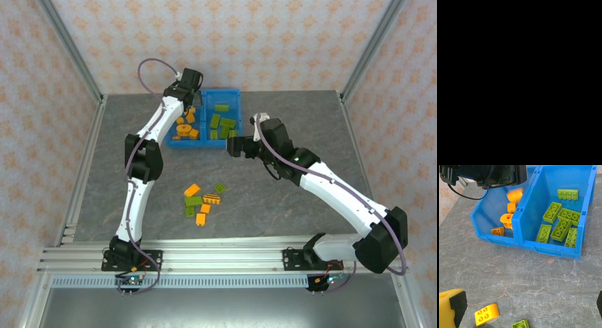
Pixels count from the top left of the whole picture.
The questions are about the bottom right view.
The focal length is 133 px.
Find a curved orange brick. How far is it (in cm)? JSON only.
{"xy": [486, 314], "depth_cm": 32.2}
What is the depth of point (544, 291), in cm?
32.6
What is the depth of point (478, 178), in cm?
25.2
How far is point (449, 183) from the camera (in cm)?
22.0
